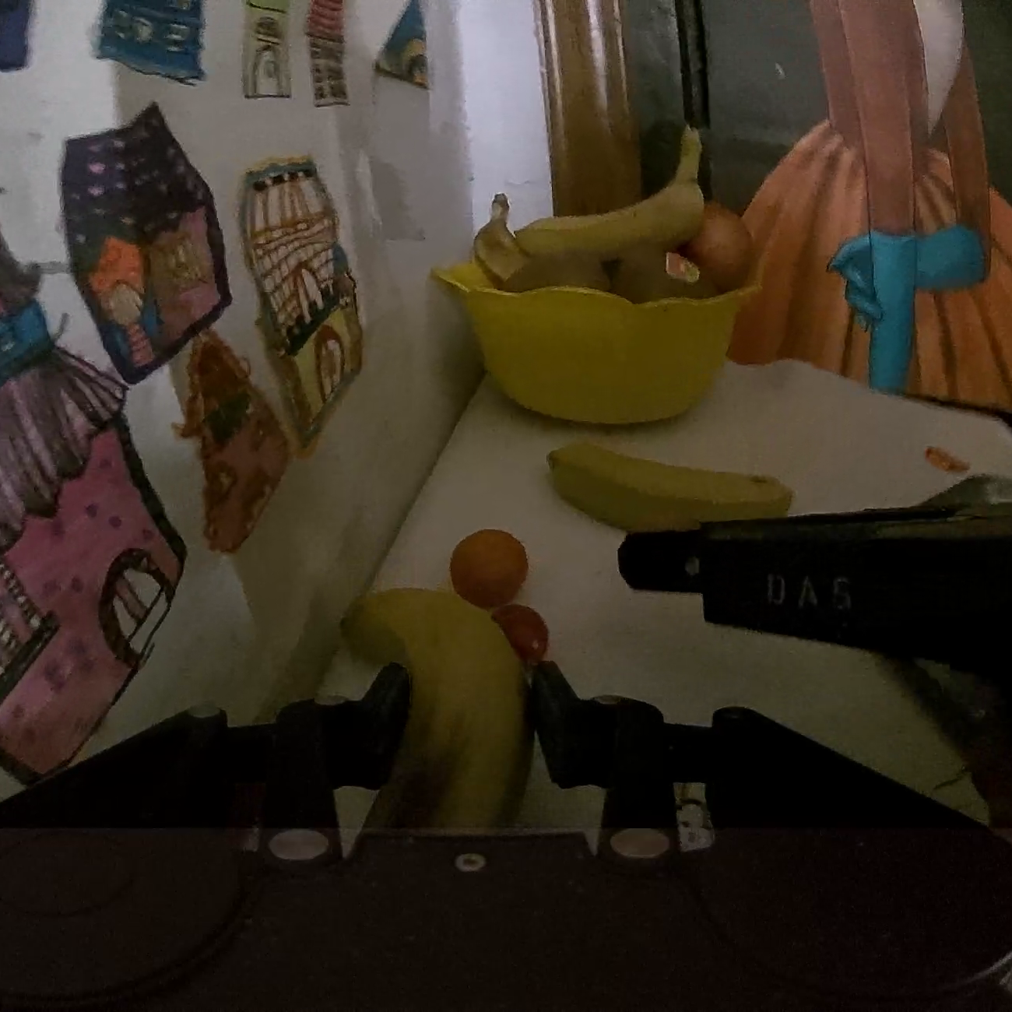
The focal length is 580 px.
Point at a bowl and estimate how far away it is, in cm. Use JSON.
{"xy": [570, 353], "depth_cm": 31.1}
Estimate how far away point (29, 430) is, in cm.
9.0
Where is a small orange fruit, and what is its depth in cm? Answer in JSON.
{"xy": [487, 563], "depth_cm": 23.4}
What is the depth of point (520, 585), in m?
0.24
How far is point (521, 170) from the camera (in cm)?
41.4
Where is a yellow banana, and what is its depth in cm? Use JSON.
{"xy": [630, 493], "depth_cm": 26.9}
